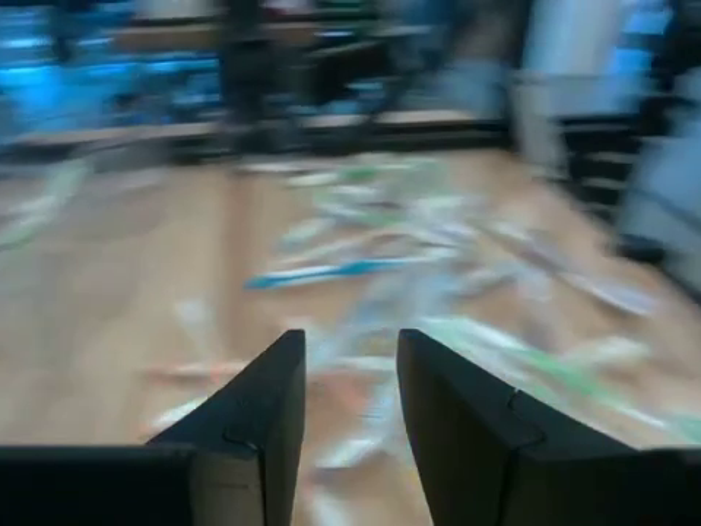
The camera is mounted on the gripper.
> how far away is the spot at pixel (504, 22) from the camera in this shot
Roughly 647mm.
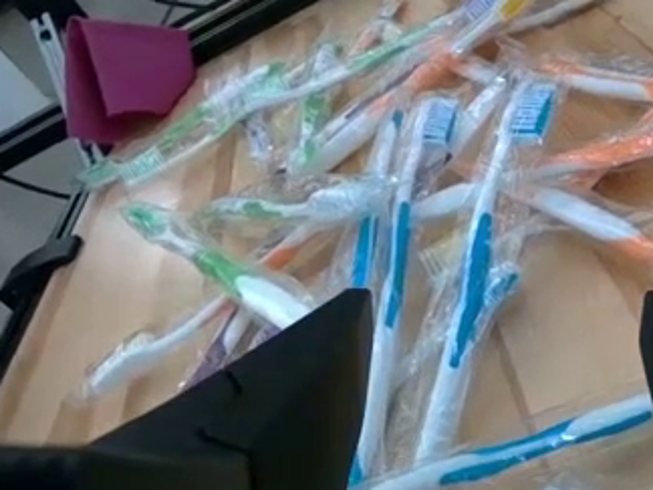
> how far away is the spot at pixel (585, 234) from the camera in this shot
Roughly 235mm.
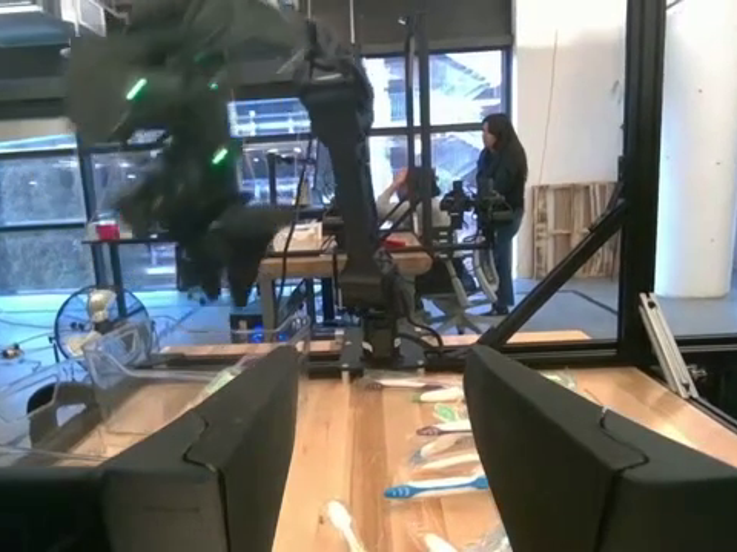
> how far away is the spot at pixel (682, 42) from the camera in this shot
Roughly 3799mm.
